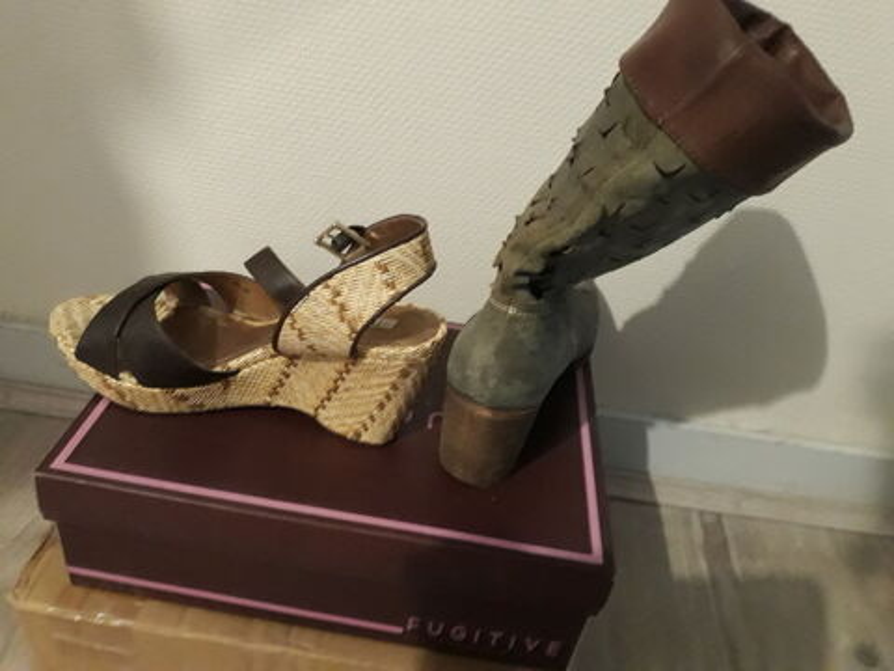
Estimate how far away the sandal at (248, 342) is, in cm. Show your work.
Opposite edges: (48, 330), (435, 268)
Real size: about 23.5 cm
Size in the image = sqrt((435 - 48)^2 + (330 - 268)^2) = 392 px
Focal length: about 700 px
Distance = focal length * real size / size in the image = 700 * 23.5 / 392 = 42.0 cm
